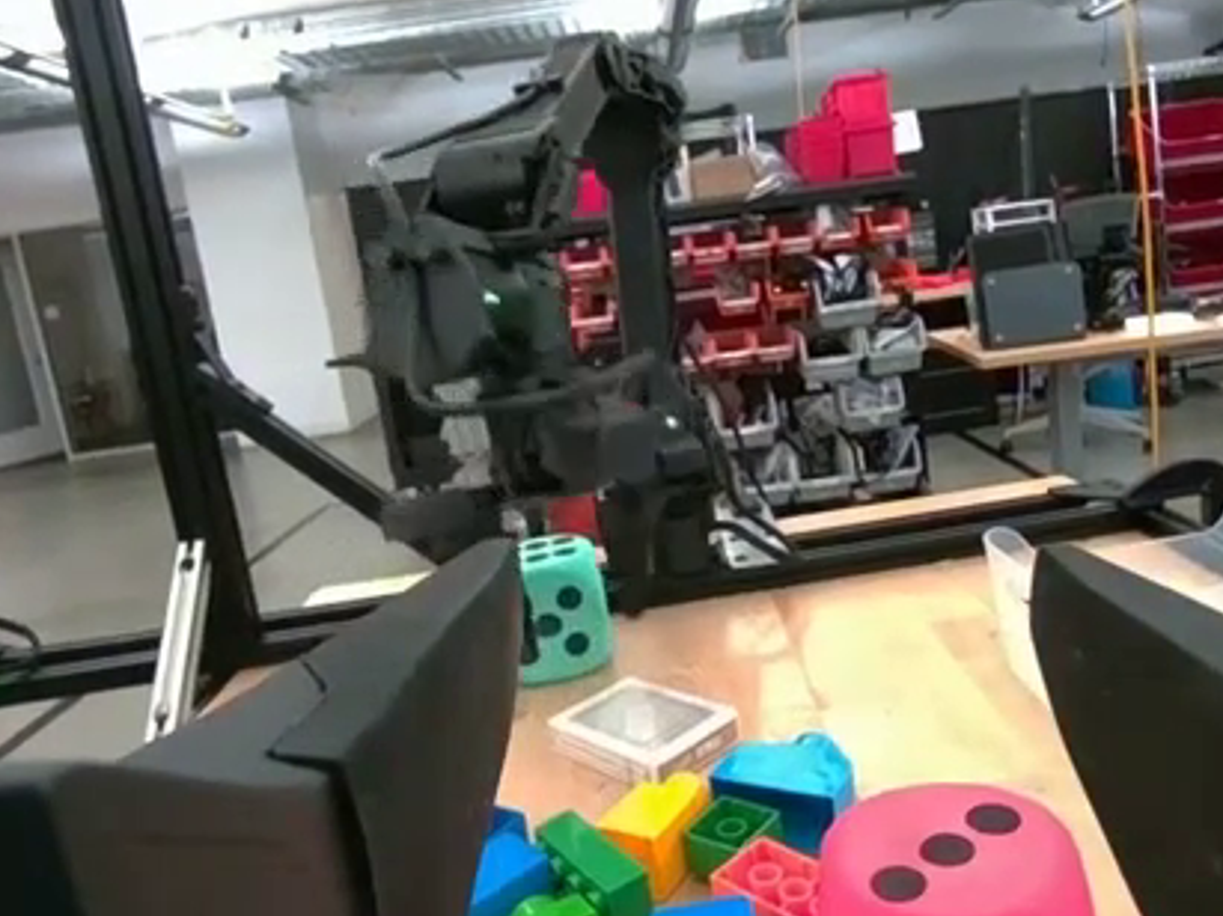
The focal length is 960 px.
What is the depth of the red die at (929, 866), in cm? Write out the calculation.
Physical size: about 7.5 cm
Endpoints: (822, 866), (1081, 866)
Apparent size = 1081 - 822 = 259 px
Distance from the camera = focal length * physical size / apparent size = 960 * 7.5 / 259 = 27.8 cm
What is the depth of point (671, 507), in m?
0.758
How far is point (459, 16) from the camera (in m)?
4.801
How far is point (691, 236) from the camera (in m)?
2.330
